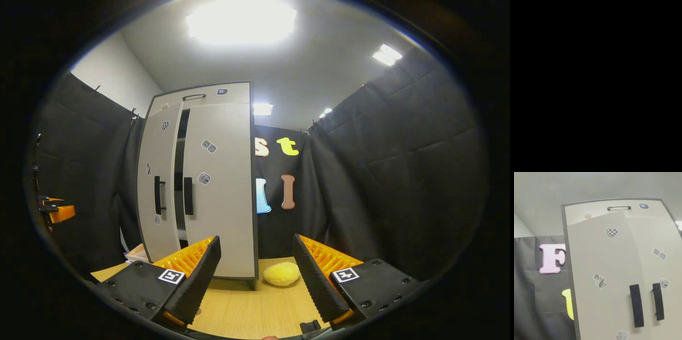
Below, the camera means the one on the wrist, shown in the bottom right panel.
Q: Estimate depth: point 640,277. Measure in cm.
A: 54.8 centimetres.
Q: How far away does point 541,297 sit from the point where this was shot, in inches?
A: 39.6 inches.
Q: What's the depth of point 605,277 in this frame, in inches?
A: 22.2 inches.
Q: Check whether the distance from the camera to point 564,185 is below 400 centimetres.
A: Yes.
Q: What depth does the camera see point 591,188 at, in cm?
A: 231.5 centimetres.
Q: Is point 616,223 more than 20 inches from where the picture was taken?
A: Yes.
